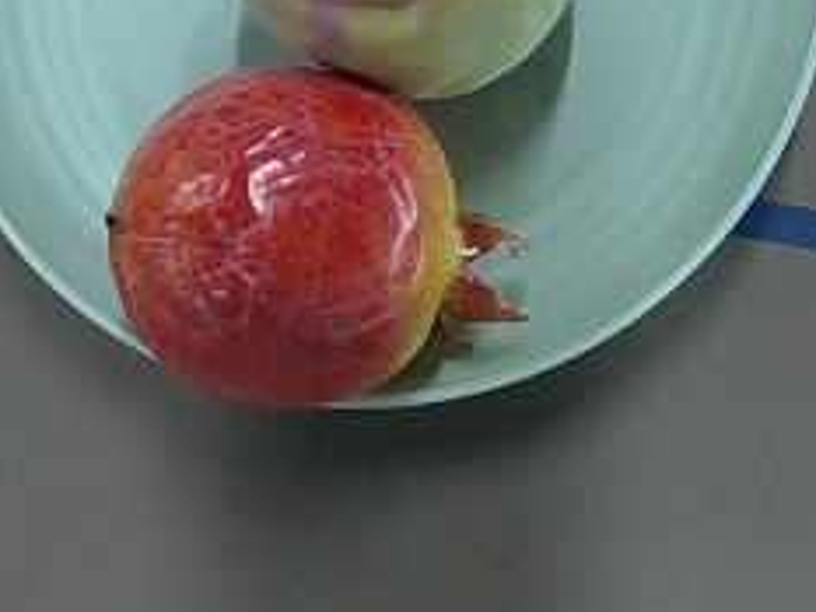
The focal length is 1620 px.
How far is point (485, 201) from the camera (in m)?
0.413
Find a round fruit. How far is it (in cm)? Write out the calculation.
Pixel: (285, 239)
Opposite edges: (132, 320), (446, 159)
Span in the image = sqrt((446 - 132)^2 + (320 - 159)^2) = 353 px
Physical span ≈ 8.0 cm
Distance from the camera = focal length * physical span / span in the image = 1620 * 8.0 / 353 = 36.7 cm
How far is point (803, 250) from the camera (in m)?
0.408
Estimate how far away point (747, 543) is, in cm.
40.5
